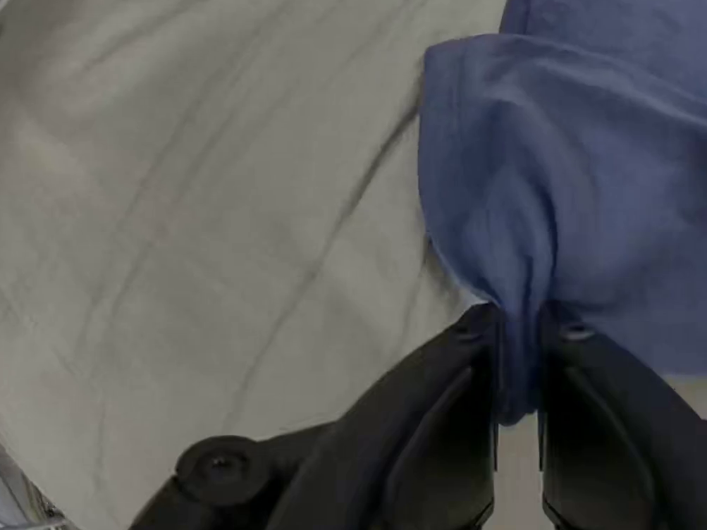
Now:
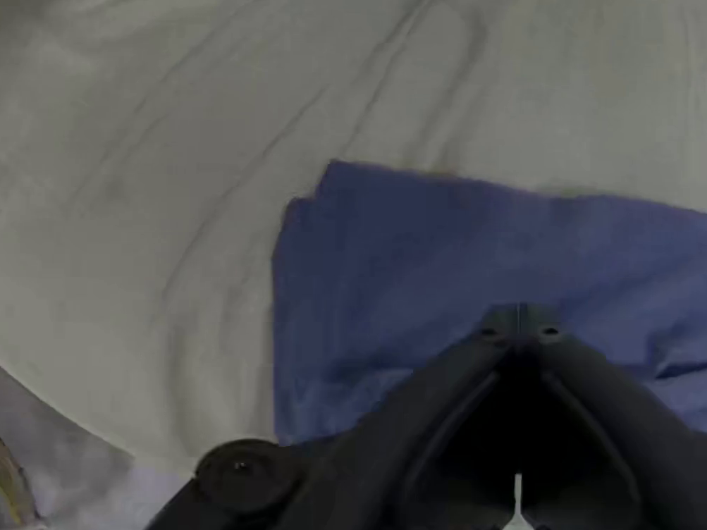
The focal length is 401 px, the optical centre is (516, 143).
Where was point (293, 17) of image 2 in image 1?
[317, 31]
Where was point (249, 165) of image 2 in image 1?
[265, 282]
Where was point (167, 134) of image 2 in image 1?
[160, 234]
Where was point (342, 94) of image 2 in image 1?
[393, 151]
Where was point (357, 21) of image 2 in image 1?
[410, 24]
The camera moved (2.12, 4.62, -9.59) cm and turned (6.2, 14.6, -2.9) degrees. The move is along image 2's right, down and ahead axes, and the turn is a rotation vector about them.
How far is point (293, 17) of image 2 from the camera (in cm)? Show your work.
Same point in image 1: (317, 31)
Lens distortion: too large to triangulate
Estimated depth: about 24.6 cm
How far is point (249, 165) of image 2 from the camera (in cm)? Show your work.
Same point in image 1: (265, 282)
Lens distortion: too large to triangulate
Estimated depth: about 18.7 cm
